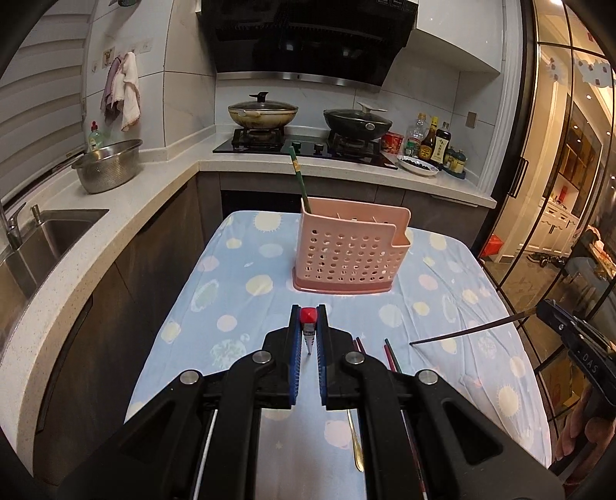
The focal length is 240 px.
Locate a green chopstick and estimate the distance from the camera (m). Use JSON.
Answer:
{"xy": [300, 177], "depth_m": 0.339}

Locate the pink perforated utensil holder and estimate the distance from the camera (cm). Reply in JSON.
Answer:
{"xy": [350, 254], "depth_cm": 35.7}

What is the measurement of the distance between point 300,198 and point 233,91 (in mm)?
815

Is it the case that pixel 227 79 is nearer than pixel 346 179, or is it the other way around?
pixel 346 179

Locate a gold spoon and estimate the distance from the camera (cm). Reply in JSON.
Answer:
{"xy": [356, 450], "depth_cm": 19.8}

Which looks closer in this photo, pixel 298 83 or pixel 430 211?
pixel 430 211

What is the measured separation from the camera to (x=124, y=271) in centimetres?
41.4

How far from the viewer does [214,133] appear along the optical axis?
1169 millimetres

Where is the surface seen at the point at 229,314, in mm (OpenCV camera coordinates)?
(-121, 99, 340)

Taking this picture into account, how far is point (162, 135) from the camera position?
2.232ft

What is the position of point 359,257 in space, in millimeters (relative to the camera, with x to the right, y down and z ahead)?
(78, 12, 361)

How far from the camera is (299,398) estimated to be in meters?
0.250

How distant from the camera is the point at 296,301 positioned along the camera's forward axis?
378 millimetres

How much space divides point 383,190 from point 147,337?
0.932 metres

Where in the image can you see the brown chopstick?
(470, 329)

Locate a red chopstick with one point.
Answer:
[308, 316]

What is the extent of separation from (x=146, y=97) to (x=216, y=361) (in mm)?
896

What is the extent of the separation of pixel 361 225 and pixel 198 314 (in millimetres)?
278

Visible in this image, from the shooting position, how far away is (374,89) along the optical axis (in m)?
1.040

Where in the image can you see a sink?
[46, 239]

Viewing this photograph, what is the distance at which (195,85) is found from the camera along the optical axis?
31.36 inches

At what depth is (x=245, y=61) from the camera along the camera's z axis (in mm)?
889

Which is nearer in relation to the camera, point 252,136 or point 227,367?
point 227,367
